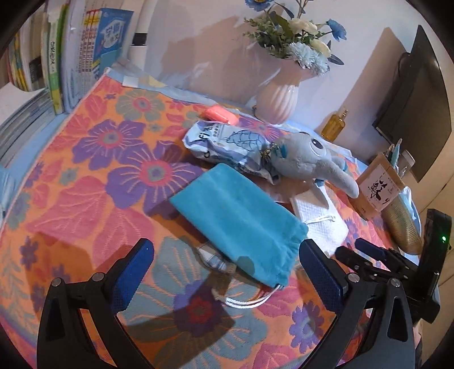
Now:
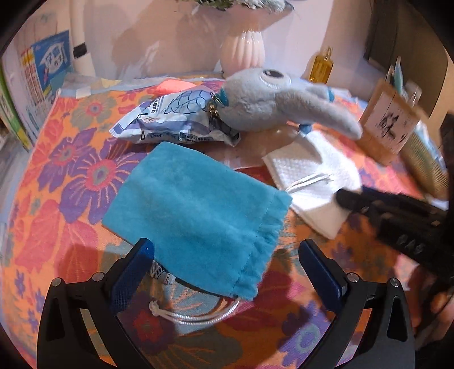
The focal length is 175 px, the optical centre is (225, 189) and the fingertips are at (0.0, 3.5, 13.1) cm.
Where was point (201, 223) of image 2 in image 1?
[258, 233]
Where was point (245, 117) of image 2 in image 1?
[294, 170]
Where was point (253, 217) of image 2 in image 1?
[285, 236]
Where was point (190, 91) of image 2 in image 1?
[249, 131]
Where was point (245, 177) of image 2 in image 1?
[284, 209]
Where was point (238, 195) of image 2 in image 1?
[279, 220]
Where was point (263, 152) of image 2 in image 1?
[293, 194]
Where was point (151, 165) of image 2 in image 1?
[218, 182]
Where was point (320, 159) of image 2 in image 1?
[327, 207]
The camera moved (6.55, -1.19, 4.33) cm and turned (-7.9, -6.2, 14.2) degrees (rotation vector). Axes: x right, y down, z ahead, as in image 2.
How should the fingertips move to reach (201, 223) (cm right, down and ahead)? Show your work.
In image 1: (258, 233)
Lens distortion: small
With the camera's turn undone = (258, 233) rotated by (7.9, 6.2, -14.2) degrees = (284, 197)
Shift in x = 284 - 201 = 83 px
Pixels from centre = 284 - 225 = 59 px
Depth = (focal length * move right - pixels from centre * move ahead) / shift = (175 * 6.55 - 59 * 4.33) / 83 = (1146.25 - 255.47) / 83 = 890.78 / 83 = 10.7 cm
Right of the camera = (x - centre x) * depth / focal length = (201 - 225) * 10.7 / 175 = -1.5 cm
Down from the camera = (y - centre y) * depth / focal length = (223 - 189) * 10.7 / 175 = 2.1 cm
From the fingertips = (right, down, depth) - fingertips = (-1.5, 2.1, 10.7) - (0.0, 3.5, 13.1) = (-1.5, -1.4, -2.4) cm
If I closed now, would that point be between the fingertips? no
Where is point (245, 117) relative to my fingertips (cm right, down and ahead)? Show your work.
In image 1: (294, 170)
Lens distortion: too large to triangulate
Depth by eye ~ 11.9 cm
Right of the camera ~ 1.4 cm
Down from the camera ~ -5.2 cm
From the fingertips = (right, down, depth) - fingertips = (1.4, -5.2, 11.9) - (0.0, 3.5, 13.1) = (1.4, -8.7, -1.2) cm
If I closed now, would that point be between the fingertips? no
